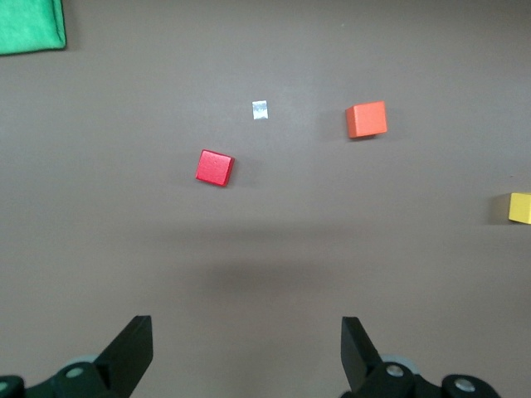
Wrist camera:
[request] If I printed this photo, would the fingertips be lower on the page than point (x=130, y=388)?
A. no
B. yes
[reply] A. no
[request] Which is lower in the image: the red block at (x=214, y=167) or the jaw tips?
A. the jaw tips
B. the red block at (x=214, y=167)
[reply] A. the jaw tips
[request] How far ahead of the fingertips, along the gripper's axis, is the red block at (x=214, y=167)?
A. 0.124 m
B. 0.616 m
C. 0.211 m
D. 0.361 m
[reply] D. 0.361 m
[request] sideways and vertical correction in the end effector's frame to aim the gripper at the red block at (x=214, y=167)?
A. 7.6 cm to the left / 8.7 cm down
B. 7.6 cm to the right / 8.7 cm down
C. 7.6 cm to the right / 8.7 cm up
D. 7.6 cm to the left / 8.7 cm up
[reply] D. 7.6 cm to the left / 8.7 cm up
